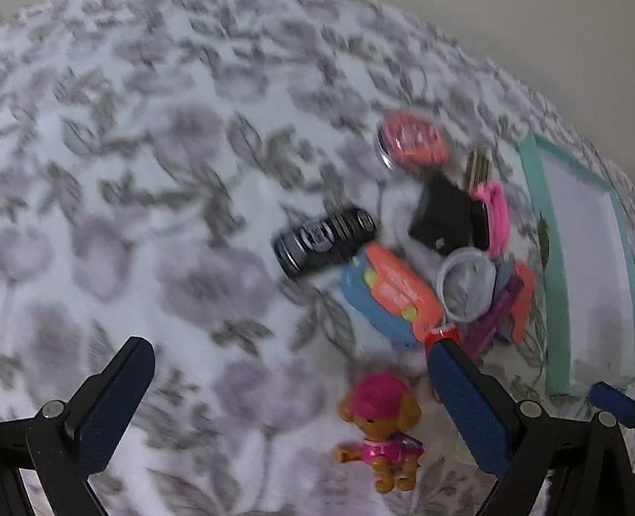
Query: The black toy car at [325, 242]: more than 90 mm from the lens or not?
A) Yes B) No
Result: A
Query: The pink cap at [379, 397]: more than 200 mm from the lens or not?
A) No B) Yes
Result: A
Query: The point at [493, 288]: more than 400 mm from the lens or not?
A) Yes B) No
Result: B
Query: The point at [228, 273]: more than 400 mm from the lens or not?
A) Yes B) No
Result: B
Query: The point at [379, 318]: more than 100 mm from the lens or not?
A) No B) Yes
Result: B
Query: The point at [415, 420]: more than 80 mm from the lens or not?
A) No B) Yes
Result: B
